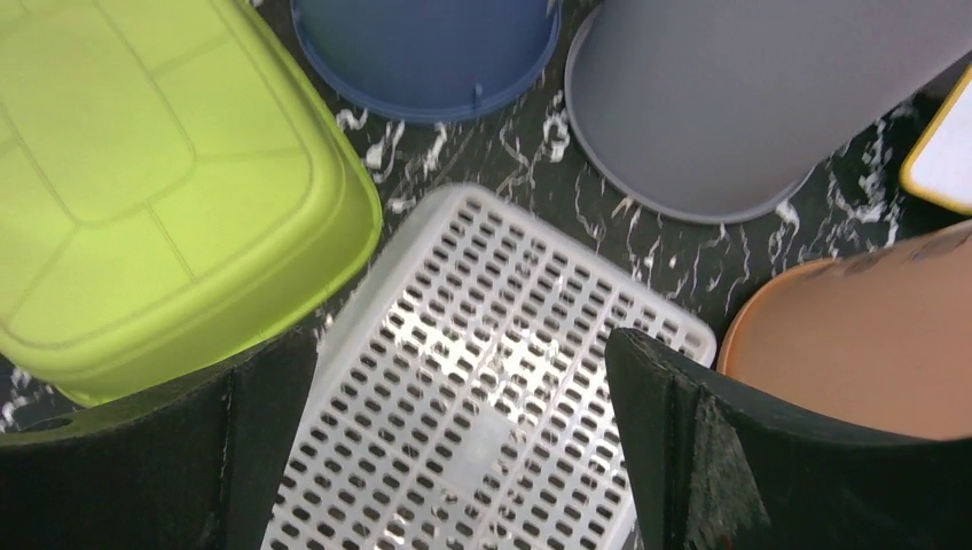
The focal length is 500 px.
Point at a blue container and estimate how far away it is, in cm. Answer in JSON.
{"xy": [430, 60], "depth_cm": 37.3}
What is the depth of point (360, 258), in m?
0.388
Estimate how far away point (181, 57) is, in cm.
34.2
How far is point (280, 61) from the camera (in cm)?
36.2
